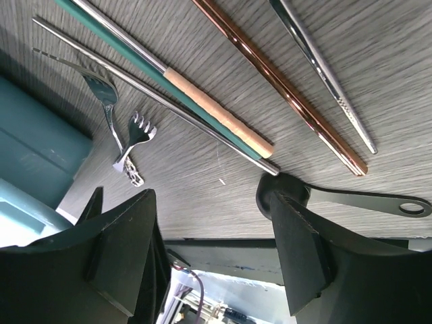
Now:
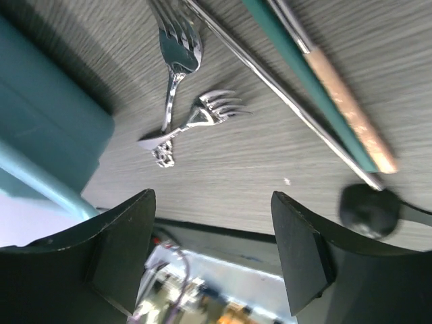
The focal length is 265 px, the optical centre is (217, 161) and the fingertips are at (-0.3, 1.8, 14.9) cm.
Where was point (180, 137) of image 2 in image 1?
[136, 156]
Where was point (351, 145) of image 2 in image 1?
[232, 139]
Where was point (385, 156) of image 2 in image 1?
[257, 144]
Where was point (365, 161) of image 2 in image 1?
[249, 151]
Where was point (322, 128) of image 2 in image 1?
[211, 129]
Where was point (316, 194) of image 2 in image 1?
[247, 190]
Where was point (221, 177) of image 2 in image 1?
[180, 188]
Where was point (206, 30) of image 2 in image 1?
[109, 70]
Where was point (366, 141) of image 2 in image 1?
[237, 133]
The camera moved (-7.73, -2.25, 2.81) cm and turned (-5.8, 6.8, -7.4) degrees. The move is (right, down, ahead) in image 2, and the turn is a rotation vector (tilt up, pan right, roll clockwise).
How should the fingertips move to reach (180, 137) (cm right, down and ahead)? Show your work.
In image 1: (136, 156)
Lens distortion: small
Corrected for the turn = (136, 156) rotated by (5.8, -6.8, 7.4) degrees = (102, 115)
Disparity in x = 102 - 180 = -78 px
Pixels from centre = 102 - 217 = -115 px
Depth = (focal length × move right - pixels from centre × move ahead) / disparity = (265 × (-7.73) - (-115) × 2.81) / (-78) = (-2048.45 - (-323.15)) / (-78) = -1725.3 / (-78) = 22.1 cm
Right of the camera = (x - centre x) × depth / focal length = (180 - 217) × 22.1 / 265 = -3.1 cm
Down from the camera = (y - centre y) × depth / focal length = (137 - 161) × 22.1 / 265 = -2.0 cm
Offset = (right, down, depth) - fingertips = (-3.1, -2.0, 22.1) - (-0.3, 1.8, 14.9) = (-2.8, -3.8, 7.2) cm
Would closing now pinch that exact spot? no
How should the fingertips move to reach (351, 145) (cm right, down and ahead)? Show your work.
In image 1: (232, 139)
Lens distortion: small
Corrected for the turn = (232, 139) rotated by (5.8, -6.8, 7.4) degrees = (205, 112)
Disparity in x = 205 - 351 = -146 px
Pixels from centre = 205 - 217 = -12 px
Depth = (focal length × move right - pixels from centre × move ahead) / disparity = (265 × (-7.73) - (-12) × 2.81) / (-146) = (-2048.45 - (-33.72)) / (-146) = -2014.73 / (-146) = 13.8 cm
Right of the camera = (x - centre x) × depth / focal length = (351 - 217) × 13.8 / 265 = 7.0 cm
Down from the camera = (y - centre y) × depth / focal length = (145 - 161) × 13.8 / 265 = -0.8 cm
Offset = (right, down, depth) - fingertips = (7.0, -0.8, 13.8) - (-0.3, 1.8, 14.9) = (7.3, -2.6, -1.1) cm
Would closing now pinch that exact spot? no
